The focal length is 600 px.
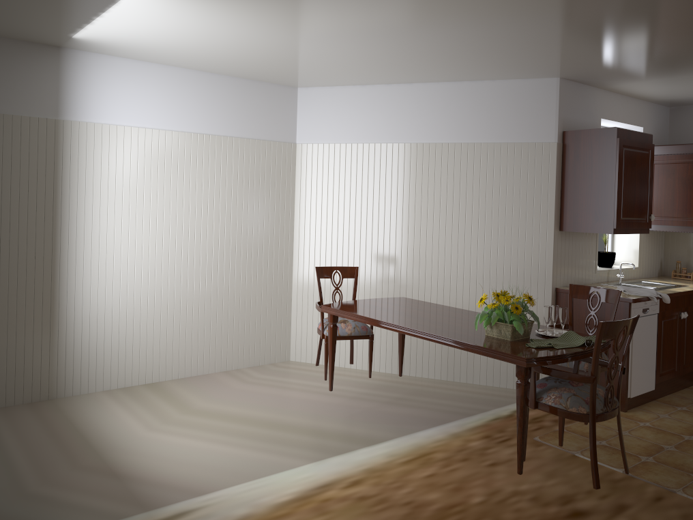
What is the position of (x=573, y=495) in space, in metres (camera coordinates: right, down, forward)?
(1.14, 1.17, 3.13)

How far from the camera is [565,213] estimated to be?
4.67m

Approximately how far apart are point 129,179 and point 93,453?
1.97 metres

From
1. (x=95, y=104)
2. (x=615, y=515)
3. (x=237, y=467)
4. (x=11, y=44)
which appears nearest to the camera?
(x=615, y=515)

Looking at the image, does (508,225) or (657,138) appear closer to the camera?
(508,225)

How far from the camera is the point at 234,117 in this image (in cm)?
495

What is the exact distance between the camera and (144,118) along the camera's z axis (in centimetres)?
449

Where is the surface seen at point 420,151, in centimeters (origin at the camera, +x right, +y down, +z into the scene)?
(62, -90, 496)

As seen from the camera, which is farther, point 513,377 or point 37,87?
point 513,377

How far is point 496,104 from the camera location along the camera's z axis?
4.74 m

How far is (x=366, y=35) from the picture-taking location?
11.7 feet

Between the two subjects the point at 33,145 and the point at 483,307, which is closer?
the point at 33,145

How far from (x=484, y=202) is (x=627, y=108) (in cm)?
167

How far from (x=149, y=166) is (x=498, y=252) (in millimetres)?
2797

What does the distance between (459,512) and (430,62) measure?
289 cm

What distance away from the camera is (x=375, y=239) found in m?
5.15

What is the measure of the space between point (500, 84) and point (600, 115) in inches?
37.4

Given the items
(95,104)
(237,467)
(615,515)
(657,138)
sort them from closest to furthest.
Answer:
(615,515) → (237,467) → (95,104) → (657,138)

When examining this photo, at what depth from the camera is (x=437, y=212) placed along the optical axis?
4959 mm

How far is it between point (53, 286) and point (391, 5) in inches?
117

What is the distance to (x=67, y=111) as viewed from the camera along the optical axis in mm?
4154

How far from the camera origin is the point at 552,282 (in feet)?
15.4

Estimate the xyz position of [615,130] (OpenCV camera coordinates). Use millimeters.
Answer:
(1952, -937, 4311)
